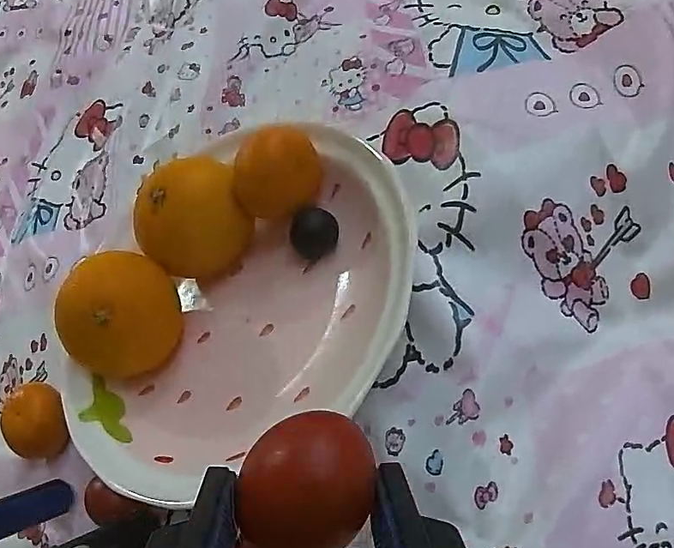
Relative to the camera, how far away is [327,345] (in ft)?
0.74

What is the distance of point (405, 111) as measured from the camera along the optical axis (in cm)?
25.6

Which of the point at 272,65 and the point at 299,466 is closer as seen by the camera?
the point at 299,466

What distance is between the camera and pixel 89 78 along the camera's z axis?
0.43m

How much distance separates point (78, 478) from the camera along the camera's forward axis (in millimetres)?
246

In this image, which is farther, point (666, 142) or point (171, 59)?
point (171, 59)

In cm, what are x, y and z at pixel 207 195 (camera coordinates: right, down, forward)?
(-6.1, -3.8, 24.5)

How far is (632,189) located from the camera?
19.3 cm

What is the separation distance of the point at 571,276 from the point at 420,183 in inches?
3.12

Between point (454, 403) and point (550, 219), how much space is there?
0.274 feet

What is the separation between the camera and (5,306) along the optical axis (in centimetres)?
32.2

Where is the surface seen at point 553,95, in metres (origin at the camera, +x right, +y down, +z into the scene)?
(0.101, -0.085, 0.223)

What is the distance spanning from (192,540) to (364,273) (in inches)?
6.36

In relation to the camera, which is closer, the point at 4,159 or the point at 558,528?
the point at 558,528

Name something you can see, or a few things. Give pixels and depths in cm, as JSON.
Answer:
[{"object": "Hello Kitty cloth", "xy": [669, 292], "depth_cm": 17.8}, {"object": "large red tomato", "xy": [306, 498], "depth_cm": 10.0}]

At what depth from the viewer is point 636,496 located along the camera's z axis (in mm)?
143

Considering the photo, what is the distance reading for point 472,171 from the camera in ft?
0.71

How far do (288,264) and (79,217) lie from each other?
0.17 meters
